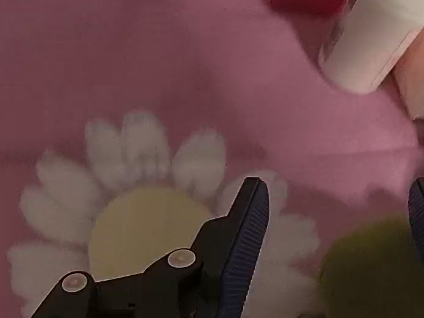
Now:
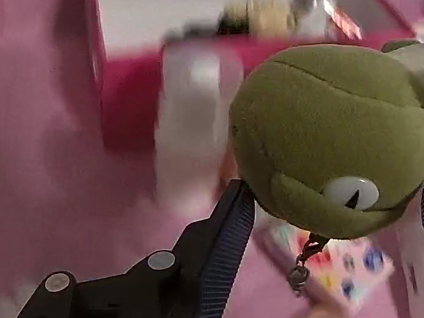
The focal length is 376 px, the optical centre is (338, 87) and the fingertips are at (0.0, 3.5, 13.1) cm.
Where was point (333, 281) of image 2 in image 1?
out of view
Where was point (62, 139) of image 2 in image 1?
out of view
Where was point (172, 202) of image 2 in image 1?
[348, 69]
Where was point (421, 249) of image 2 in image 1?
out of view
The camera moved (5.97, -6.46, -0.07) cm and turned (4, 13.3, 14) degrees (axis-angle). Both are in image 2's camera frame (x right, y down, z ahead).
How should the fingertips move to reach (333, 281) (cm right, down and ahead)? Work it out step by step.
In image 1: out of view, so can't triangulate
Depth ~ 20.8 cm
Right of the camera ~ -0.3 cm
Down from the camera ~ 11.8 cm
Offset = (right, down, depth) - fingertips = (-0.3, 11.8, 20.8) - (0.0, 3.5, 13.1) = (-0.3, 8.3, 7.7) cm
Would the fingertips close on that exact spot? no
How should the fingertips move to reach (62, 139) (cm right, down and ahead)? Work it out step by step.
In image 1: out of view, so can't triangulate
Depth ~ 22.1 cm
Right of the camera ~ -20.4 cm
Down from the camera ~ 3.8 cm
Offset = (right, down, depth) - fingertips = (-20.4, 3.8, 22.1) - (0.0, 3.5, 13.1) = (-20.4, 0.3, 9.0) cm
Would the fingertips close on that exact spot? no
